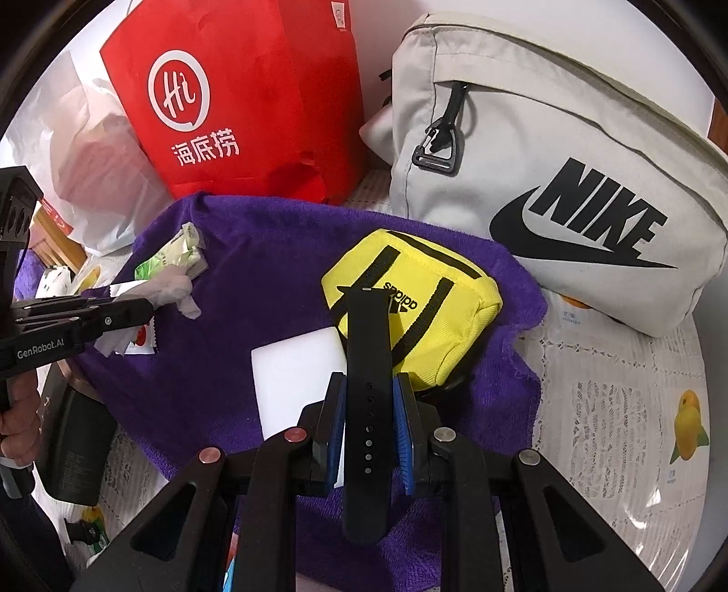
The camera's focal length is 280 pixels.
Operator: Determine whether the spot at pixel (433,104) is positioned at a distance of less than 30 centimetres from the camera.
[A] Yes
[B] No
Robot: [A]
Operator: does the camera sit more than 21 centimetres from the spot at pixel (435,94)
[A] No
[B] Yes
Robot: [A]
Operator: Find the depth of the spot at pixel (431,203).
[A] 30 centimetres
[B] 18 centimetres
Robot: [B]
Operator: For this image, determine the depth of the spot at pixel (350,508).
[A] 26 centimetres
[B] 15 centimetres
[C] 9 centimetres
Robot: [C]
